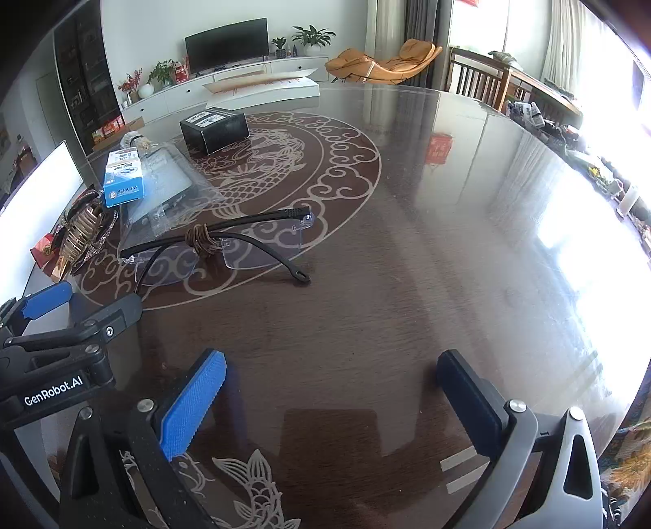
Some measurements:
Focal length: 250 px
* **3D distance between the spot at column 241, row 405 and the spot at column 462, row 173 (inches):** 10.8
* **the spot at column 242, row 296 depth from viewpoint (inches):** 5.4
* **the spot at column 467, row 462 camera distance (inches):** 3.3
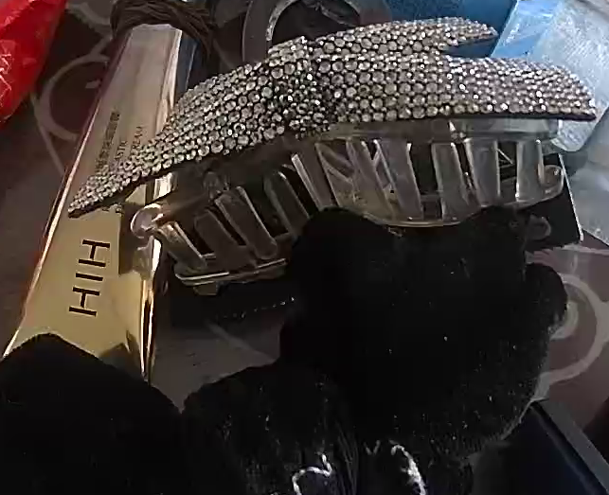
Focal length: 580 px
* **3D distance between the spot at column 221, row 294 and the spot at column 49, row 207 (inches):** 2.1
* **the spot at column 407, row 329 depth from viewpoint (inches):** 3.4
* **the spot at column 313, row 328 camera distance (inches):** 3.5
